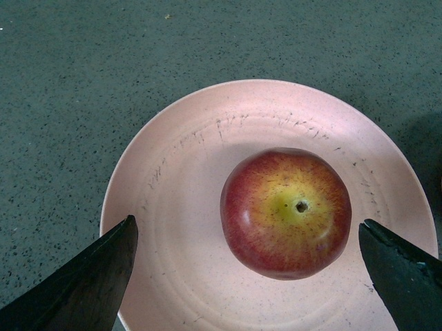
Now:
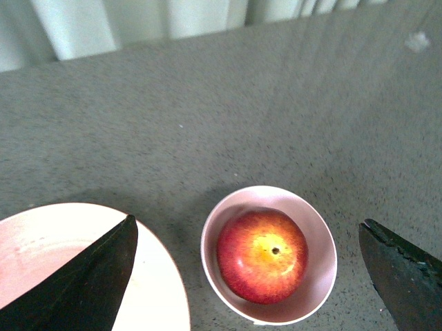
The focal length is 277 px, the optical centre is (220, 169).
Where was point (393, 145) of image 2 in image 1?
out of view
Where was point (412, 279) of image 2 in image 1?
on the gripper
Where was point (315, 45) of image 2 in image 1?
out of view
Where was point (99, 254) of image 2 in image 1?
on the gripper
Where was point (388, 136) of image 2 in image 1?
out of view
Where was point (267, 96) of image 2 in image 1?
out of view
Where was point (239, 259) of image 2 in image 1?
moved
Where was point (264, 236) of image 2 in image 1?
moved
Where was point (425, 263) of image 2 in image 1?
on the gripper
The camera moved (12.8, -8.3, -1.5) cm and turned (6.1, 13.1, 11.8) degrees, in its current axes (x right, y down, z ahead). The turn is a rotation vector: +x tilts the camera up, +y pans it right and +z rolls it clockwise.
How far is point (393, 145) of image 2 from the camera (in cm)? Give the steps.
Match in image 1: out of view, so can't triangulate
Estimated depth ≈ 37.6 cm
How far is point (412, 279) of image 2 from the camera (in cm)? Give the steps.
Match in image 1: it moves with the camera, so can't triangulate
Estimated depth ≈ 7.5 cm
